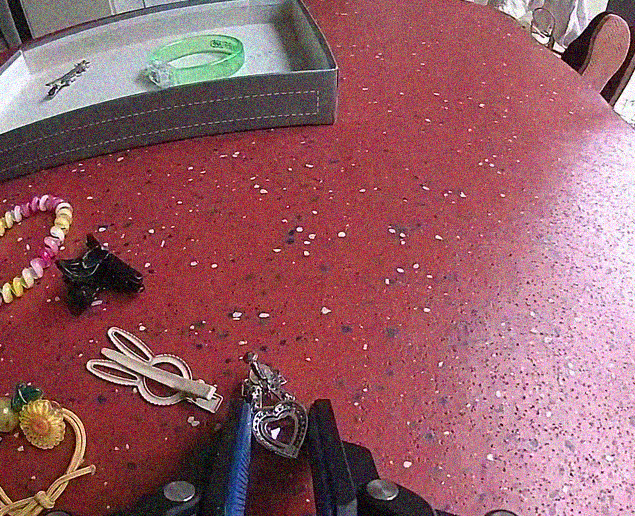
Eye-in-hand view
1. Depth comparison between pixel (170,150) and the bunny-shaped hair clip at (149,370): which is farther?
Pixel (170,150) is farther.
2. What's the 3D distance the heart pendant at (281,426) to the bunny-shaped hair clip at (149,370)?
roughly 5 centimeters
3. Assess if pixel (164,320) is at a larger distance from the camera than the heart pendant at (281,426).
Yes.
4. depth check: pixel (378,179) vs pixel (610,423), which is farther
That's pixel (378,179).
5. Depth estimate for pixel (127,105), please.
Roughly 20 centimeters from the viewpoint.
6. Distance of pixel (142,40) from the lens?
Estimated at 34 centimeters.
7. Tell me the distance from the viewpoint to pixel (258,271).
Looks like 17 centimeters.
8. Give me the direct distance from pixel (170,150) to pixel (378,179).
Roughly 12 centimeters.
